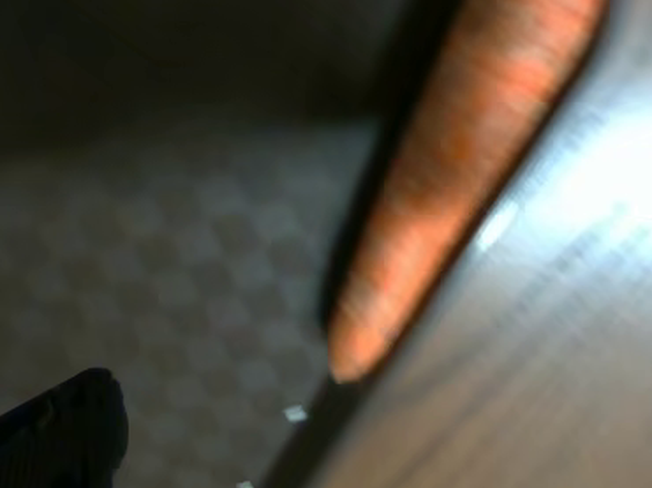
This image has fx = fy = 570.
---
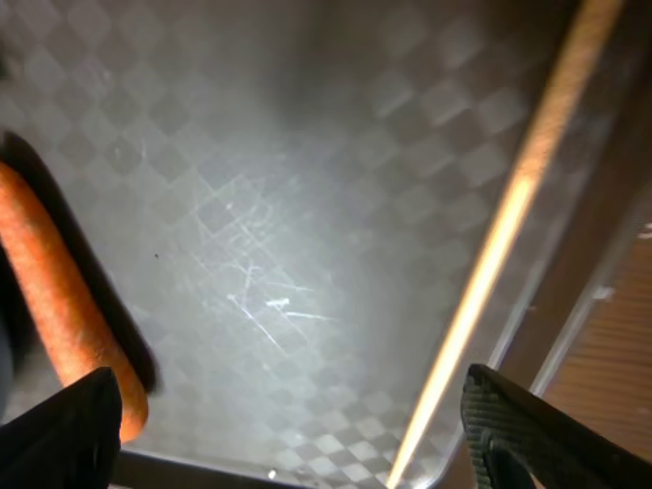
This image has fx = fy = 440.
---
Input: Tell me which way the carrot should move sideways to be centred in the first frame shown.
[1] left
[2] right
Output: [1] left
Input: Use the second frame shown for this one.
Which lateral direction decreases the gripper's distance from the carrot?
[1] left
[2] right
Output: [1] left
